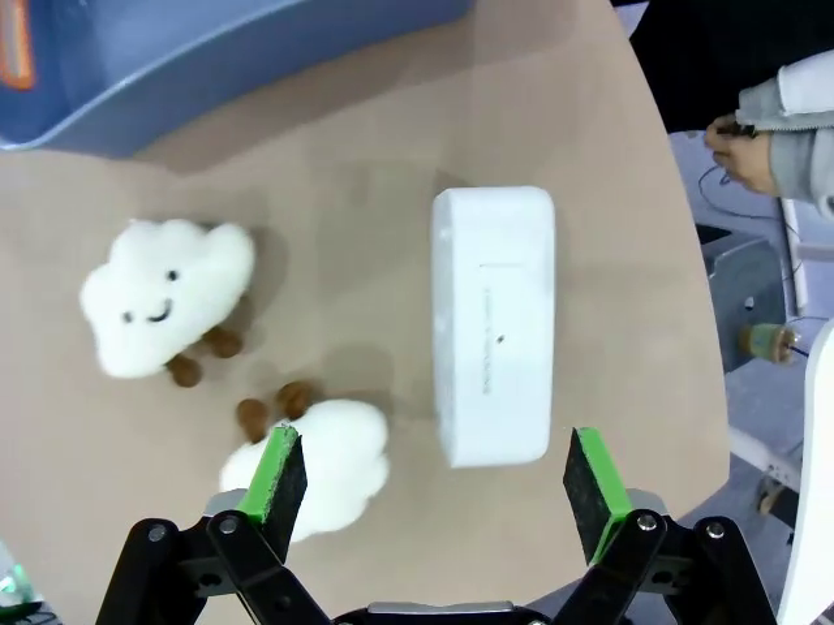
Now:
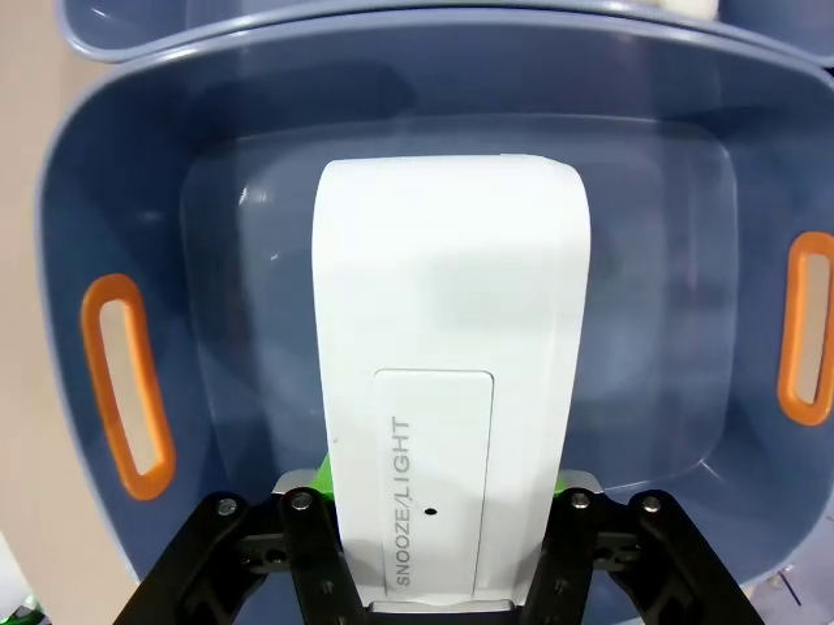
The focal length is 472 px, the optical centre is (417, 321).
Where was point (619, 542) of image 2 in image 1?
on the gripper
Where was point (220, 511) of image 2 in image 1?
on the gripper
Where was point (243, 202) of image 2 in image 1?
out of view
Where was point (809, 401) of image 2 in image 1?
out of view
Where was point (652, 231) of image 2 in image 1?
out of view
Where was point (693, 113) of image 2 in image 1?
out of view
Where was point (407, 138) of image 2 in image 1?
out of view
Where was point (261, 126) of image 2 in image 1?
out of view
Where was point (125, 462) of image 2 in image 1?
out of view
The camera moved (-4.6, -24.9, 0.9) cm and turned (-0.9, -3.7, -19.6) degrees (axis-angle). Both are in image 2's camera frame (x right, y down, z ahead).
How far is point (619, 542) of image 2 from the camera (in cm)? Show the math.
In image 1: it moves with the camera, so can't triangulate
Depth ≈ 10.1 cm
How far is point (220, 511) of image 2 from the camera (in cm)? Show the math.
In image 1: it moves with the camera, so can't triangulate
Depth ≈ 10.4 cm
